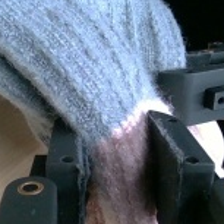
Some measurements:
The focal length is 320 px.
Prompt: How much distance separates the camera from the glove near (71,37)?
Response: The glove near (71,37) sits about 9.7 cm away.

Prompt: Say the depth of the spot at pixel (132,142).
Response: That's 9.5 cm.

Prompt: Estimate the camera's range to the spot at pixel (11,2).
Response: I'd estimate 9.2 cm.

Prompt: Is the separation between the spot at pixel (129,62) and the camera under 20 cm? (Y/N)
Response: Y

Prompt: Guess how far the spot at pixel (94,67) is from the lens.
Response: The depth is 9.7 cm.

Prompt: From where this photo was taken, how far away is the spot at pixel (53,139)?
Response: Depth: 8.7 cm.

